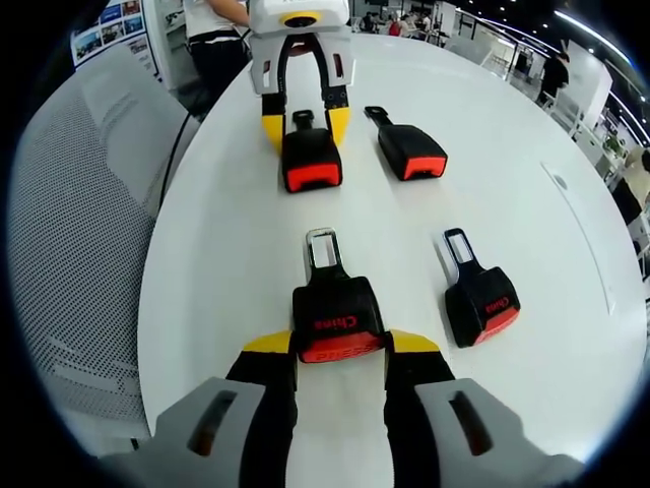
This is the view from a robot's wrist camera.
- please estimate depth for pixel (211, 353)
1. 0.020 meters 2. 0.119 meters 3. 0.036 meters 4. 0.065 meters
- 2.
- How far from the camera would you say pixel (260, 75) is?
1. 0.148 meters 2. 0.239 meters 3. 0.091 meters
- 1.
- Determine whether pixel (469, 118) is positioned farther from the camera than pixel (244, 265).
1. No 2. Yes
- 2.
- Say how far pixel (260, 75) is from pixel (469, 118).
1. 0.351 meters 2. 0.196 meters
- 1.
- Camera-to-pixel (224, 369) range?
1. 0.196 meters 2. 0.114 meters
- 2.
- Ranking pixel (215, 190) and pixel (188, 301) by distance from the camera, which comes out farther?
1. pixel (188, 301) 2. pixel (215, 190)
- 2.
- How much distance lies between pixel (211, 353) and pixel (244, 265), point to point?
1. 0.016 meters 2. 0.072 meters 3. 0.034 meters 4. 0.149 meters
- 2.
